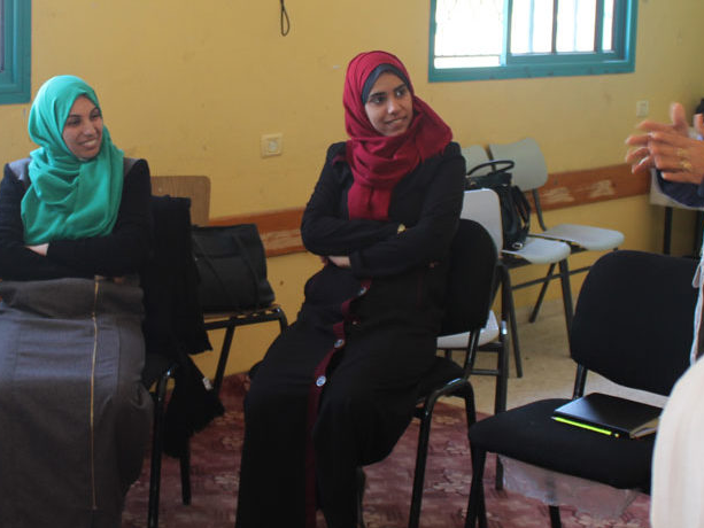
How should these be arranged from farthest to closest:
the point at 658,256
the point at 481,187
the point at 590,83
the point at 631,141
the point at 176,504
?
1. the point at 590,83
2. the point at 481,187
3. the point at 176,504
4. the point at 658,256
5. the point at 631,141

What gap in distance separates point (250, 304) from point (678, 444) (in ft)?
8.23

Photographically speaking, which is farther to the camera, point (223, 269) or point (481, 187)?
point (481, 187)

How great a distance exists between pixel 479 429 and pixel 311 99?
6.90 feet

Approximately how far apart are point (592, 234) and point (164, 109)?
2.07 meters

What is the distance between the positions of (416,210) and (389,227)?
0.09m

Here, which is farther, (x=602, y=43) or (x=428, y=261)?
(x=602, y=43)

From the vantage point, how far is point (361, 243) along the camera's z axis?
3161 millimetres

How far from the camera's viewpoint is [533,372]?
182 inches

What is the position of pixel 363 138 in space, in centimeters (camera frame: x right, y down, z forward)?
(3, -36, 326)

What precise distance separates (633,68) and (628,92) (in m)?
0.13

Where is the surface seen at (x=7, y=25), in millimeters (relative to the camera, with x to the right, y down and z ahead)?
(-1113, -770, 3625)

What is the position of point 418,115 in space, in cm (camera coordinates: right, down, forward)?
(19, -43, 325)

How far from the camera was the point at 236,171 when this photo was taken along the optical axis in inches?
167

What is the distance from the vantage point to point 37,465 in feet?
9.51

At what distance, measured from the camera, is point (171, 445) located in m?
3.19

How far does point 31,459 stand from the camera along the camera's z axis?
2.90 m

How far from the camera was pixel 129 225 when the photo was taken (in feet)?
10.5

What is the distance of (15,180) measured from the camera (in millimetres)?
3243

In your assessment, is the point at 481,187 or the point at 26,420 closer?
the point at 26,420

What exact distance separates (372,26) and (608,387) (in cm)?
171

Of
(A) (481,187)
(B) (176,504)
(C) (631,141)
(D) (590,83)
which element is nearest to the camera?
(C) (631,141)

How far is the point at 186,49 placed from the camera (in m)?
4.00
